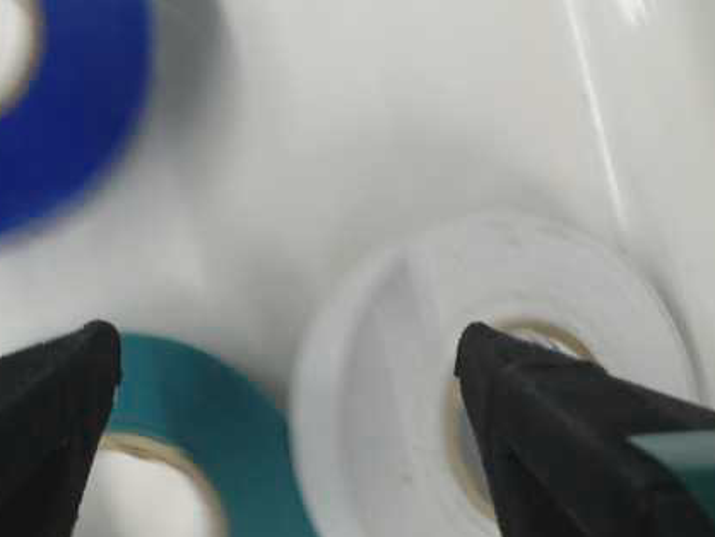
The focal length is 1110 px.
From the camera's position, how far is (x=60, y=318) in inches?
8.17

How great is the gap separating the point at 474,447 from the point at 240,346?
0.049 meters

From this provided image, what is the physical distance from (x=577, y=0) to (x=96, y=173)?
10.7 centimetres

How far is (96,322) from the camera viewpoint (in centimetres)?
15.3

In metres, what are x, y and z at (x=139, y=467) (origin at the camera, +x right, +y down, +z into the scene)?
(-0.038, 0.035, 0.193)

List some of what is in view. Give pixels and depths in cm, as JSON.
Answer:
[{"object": "white tape roll", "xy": [390, 428], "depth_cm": 19.9}]

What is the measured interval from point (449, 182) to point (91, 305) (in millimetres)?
75

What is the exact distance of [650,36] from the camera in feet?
0.754

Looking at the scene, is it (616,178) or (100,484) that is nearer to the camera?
(100,484)

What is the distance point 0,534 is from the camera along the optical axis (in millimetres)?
122

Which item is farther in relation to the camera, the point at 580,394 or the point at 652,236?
the point at 652,236

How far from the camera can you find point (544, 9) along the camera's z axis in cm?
23.4

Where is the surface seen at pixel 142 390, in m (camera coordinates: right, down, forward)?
(-0.037, 0.021, 0.191)

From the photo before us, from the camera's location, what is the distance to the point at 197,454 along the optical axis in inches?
7.55

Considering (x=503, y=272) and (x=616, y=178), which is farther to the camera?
(x=616, y=178)

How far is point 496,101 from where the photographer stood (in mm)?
230

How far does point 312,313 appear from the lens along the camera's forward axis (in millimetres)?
216

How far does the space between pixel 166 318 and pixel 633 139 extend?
10.2 cm
